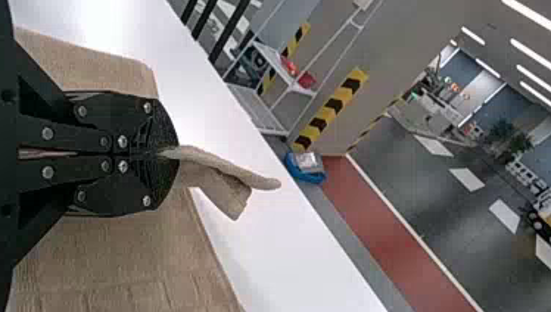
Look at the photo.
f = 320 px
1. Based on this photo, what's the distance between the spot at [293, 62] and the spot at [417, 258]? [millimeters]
about 1869 millimeters
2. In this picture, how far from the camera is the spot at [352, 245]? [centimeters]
about 209.4 centimeters
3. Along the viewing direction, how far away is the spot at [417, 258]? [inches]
about 99.7 inches
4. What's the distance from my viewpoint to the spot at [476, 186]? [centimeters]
about 653.0 centimeters
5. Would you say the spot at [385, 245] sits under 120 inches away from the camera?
yes
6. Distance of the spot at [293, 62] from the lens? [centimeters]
about 258.1 centimeters
